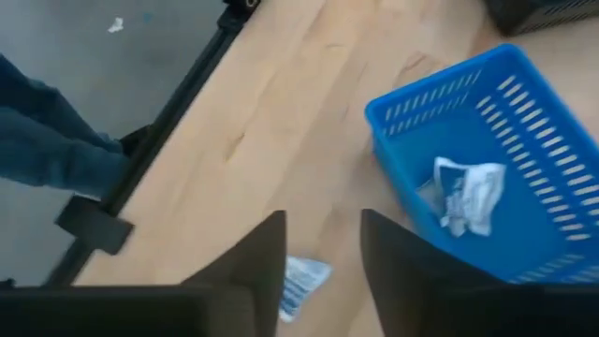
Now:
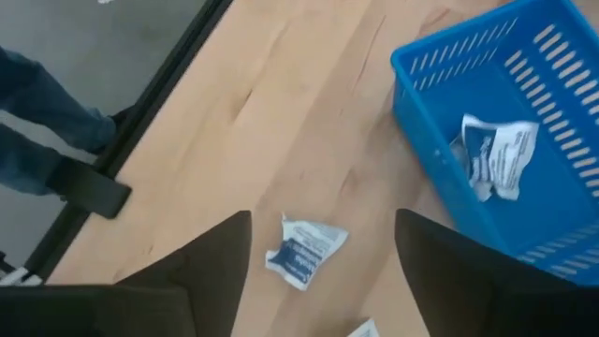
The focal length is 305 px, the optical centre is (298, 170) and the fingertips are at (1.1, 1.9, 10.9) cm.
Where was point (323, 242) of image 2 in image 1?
[309, 276]
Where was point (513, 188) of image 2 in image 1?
[485, 224]
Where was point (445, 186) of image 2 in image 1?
[420, 222]
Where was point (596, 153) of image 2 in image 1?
[561, 191]
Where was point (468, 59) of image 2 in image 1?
[441, 104]
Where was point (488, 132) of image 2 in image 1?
[459, 172]
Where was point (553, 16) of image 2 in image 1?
[512, 69]
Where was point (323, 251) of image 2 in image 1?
[308, 285]
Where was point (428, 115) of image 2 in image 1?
[397, 160]
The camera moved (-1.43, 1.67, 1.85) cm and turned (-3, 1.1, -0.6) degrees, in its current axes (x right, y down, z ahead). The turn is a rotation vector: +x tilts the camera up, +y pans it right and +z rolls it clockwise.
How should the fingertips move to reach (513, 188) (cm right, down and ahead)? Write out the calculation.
Same point in image 1: (485, 224)
Lens distortion: small
Corrected for the turn = (485, 224) rotated by (3, -1.1, 0.6) degrees = (475, 209)
Disparity in x = 475 − 513 = -38 px
Pixels from centre = 475 − 298 = 177 px
Depth = (focal length × move right − pixels from centre × move ahead) ÷ disparity = (305 × (-1.43) − 177 × 1.85) ÷ (-38) = (-436.15 − 327.45) ÷ (-38) = -763.6 ÷ (-38) = 20.1 cm
Right of the camera ≈ 14.4 cm
Down from the camera ≈ 1.2 cm
From the fingertips = (right, down, depth) − fingertips = (14.4, 1.2, 20.1) − (1.1, 1.9, 10.9) = (13.3, -0.7, 9.2) cm
Is that point where the fingertips would close? no
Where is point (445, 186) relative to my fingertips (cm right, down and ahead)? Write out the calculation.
Same point in image 1: (420, 222)
Lens distortion: small
Corrected for the turn = (420, 222) rotated by (3, -1.1, 0.6) degrees = (412, 207)
Disparity in x = 412 − 445 = -33 px
Pixels from centre = 412 − 298 = 114 px
Depth = (focal length × move right − pixels from centre × move ahead) ÷ disparity = (305 × (-1.43) − 114 × 1.85) ÷ (-33) = (-436.15 − 210.9) ÷ (-33) = -647.05 ÷ (-33) = 19.6 cm
Right of the camera = (x − centre x) × depth ÷ focal length = (445 − 298) × 19.6 ÷ 305 = 9.4 cm
Down from the camera = (y − centre y) × depth ÷ focal length = (186 − 170) × 19.6 ÷ 305 = 1.0 cm
From the fingertips = (right, down, depth) − fingertips = (9.4, 1.0, 19.6) − (1.1, 1.9, 10.9) = (8.3, -0.9, 8.7) cm
Is that point where the fingertips would close? no
